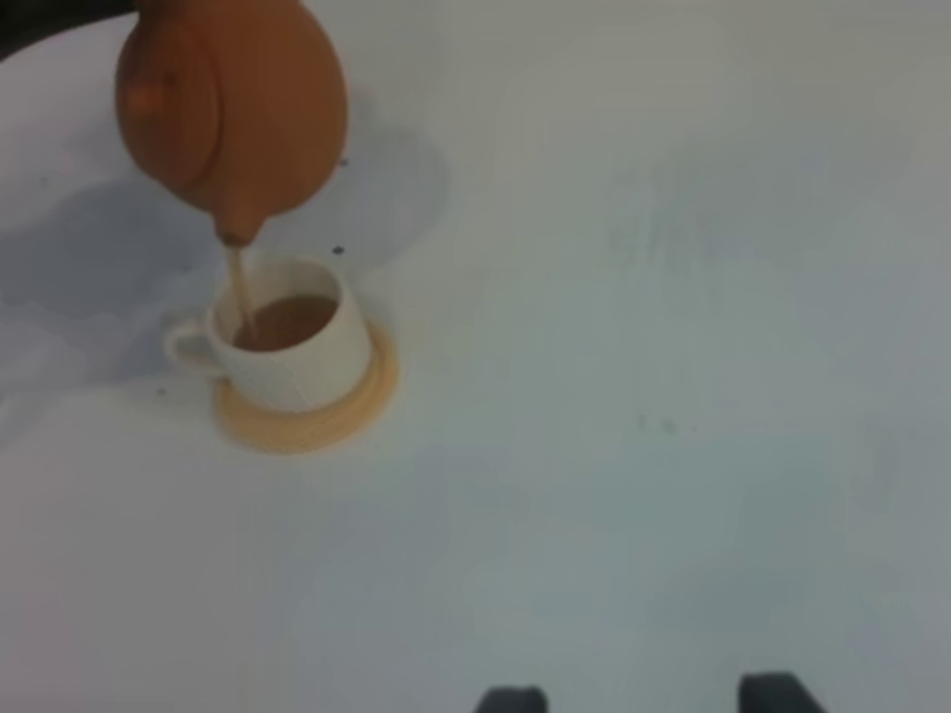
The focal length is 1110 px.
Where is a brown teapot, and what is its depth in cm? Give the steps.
Position in the image: (232, 106)
Edges: (119, 123), (346, 123)
Size in the image = 346 − 119 = 227 px
Actual size ≈ 7.8 cm
Depth = focal length × actual size / size in the image = 1110 × 7.8 / 227 = 38.1 cm
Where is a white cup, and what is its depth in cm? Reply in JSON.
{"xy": [302, 378], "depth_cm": 44.7}
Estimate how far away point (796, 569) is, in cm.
41.3
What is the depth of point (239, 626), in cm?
41.8
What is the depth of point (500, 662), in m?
0.400
